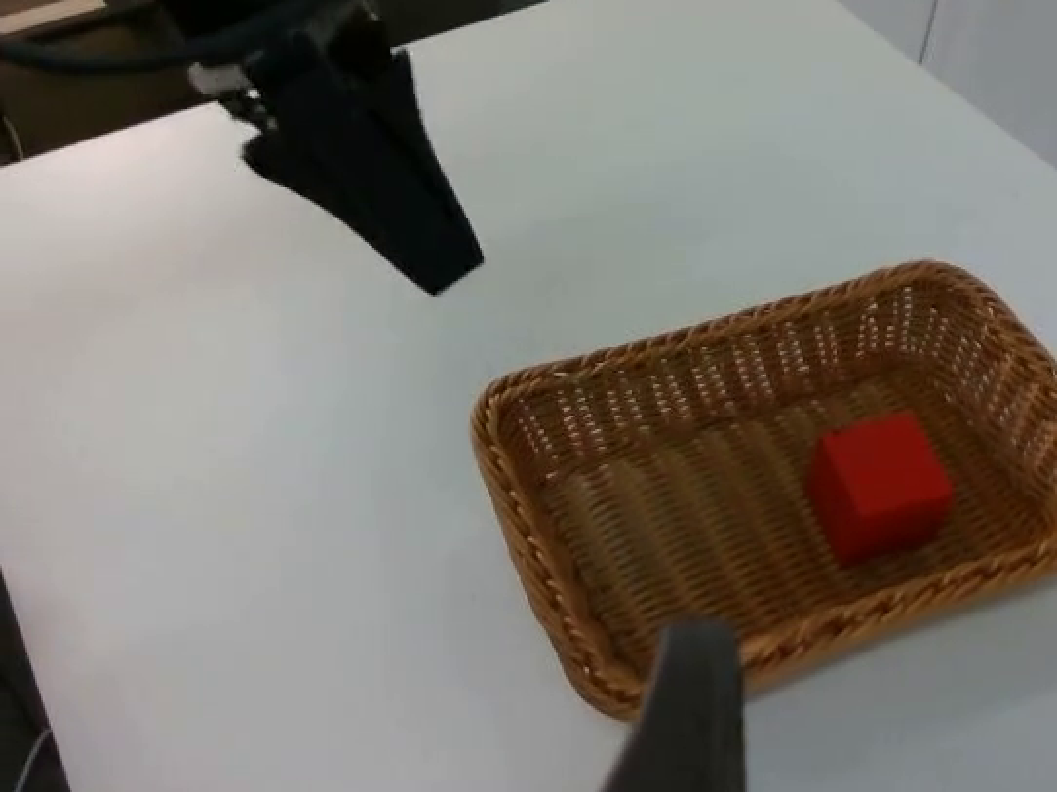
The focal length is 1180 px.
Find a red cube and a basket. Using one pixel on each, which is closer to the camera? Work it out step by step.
Red cube: pixel (878, 484), depth ≈ 56.4 cm
Basket: pixel (644, 465), depth ≈ 63.4 cm
Depths: 56.4 < 63.4
Closer: red cube
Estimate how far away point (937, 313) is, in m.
0.67
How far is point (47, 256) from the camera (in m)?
0.73
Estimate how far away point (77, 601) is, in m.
0.58
